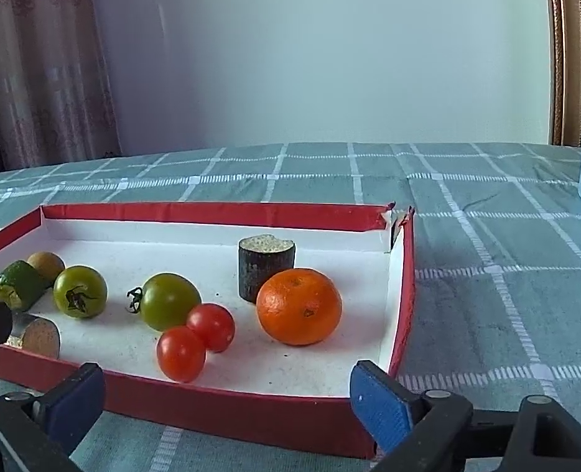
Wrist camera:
> distance from camera to the point at <548, 264>, in centimeters?
Close to 30.8 centimeters.
> how far is it the point at <345, 436> to the point at <314, 437>
Report lengths in centimeters.
About 1.2 centimeters apart.
> For the log: distance between the point at <188, 452> and the point at <548, 264>, in centimeters?
~27.7 centimeters
